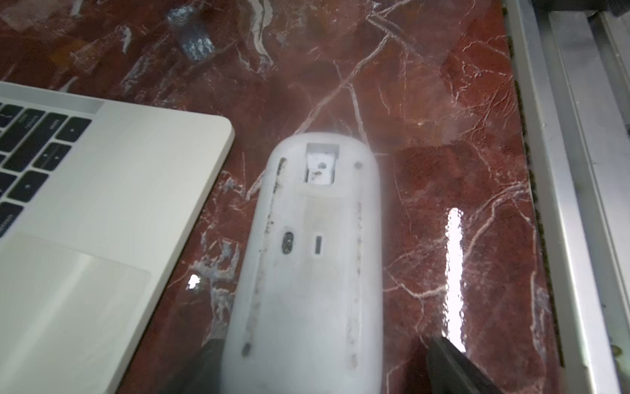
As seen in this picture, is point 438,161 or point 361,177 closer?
point 361,177

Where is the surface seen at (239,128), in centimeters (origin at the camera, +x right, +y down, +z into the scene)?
(-4.6, -3.9, 15.9)

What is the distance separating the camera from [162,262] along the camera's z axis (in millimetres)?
116

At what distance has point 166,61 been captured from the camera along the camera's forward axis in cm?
19.6

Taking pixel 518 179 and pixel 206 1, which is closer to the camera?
pixel 518 179

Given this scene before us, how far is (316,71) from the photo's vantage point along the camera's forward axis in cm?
17.2

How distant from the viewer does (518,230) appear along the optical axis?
11.1 cm

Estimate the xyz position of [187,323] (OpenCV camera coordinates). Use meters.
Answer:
(-0.055, 0.052, 0.112)

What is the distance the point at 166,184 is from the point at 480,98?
18.0 centimetres

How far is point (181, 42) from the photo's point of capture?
0.205 metres

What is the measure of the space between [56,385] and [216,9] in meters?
0.246

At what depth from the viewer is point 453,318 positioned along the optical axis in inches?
3.91

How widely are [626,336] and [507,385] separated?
0.163 ft

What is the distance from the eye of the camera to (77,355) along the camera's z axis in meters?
0.105

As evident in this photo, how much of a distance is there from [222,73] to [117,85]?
77 mm

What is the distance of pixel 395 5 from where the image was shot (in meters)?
0.194

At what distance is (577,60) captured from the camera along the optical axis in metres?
0.147

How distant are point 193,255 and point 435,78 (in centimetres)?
16.8

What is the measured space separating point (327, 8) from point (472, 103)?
0.133 meters

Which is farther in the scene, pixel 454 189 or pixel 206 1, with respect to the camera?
pixel 206 1

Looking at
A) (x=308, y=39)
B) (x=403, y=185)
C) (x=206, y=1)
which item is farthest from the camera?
(x=206, y=1)

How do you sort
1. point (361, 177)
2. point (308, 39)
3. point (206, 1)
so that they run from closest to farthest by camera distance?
1. point (361, 177)
2. point (308, 39)
3. point (206, 1)

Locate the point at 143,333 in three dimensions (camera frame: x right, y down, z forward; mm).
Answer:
(-75, 56, 113)
